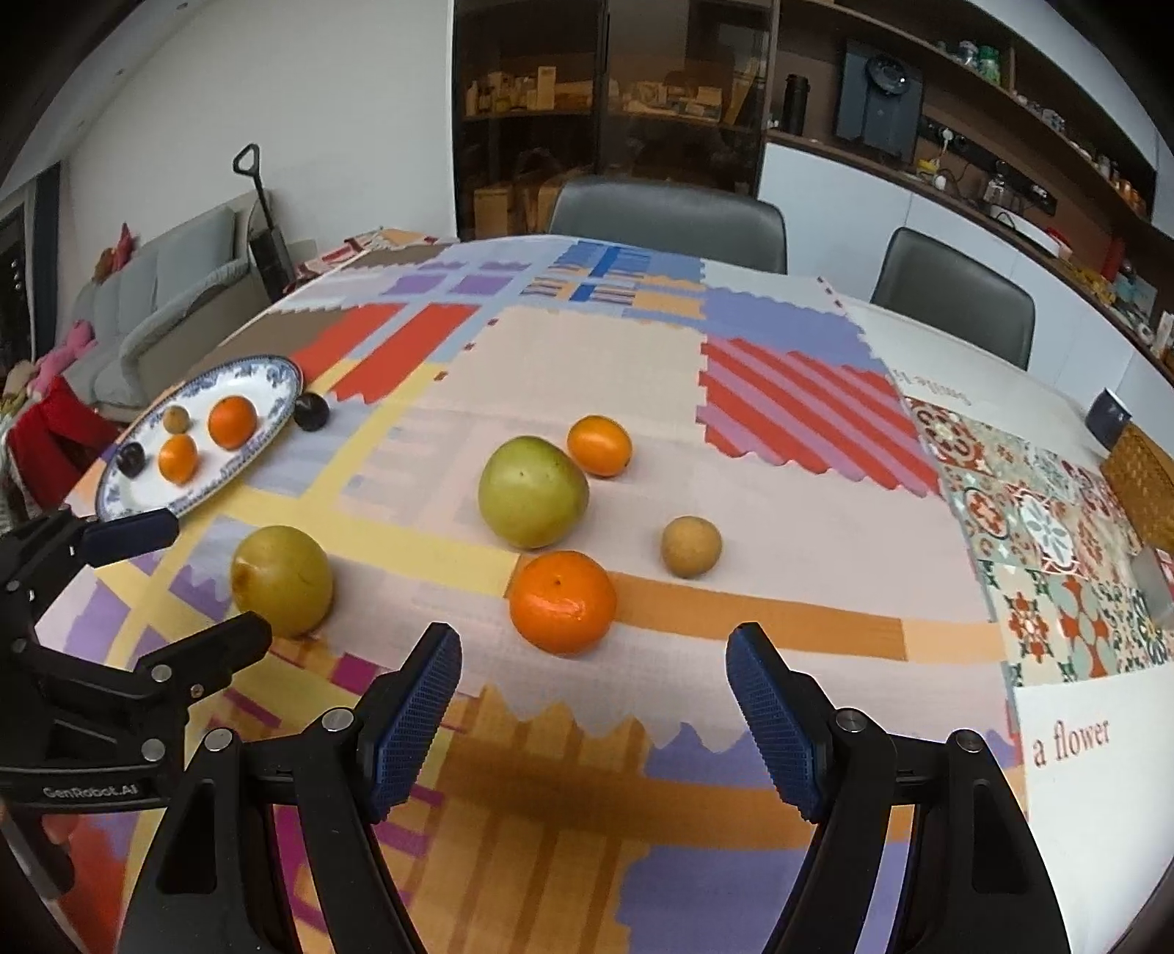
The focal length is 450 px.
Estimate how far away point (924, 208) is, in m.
0.71
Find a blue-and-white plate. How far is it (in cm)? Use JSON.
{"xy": [266, 379], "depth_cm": 30.3}
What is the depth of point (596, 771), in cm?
14.3
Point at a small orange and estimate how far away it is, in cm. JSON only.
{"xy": [560, 597], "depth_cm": 15.6}
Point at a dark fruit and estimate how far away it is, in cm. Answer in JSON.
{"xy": [312, 412], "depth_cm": 25.8}
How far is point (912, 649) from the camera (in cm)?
17.5
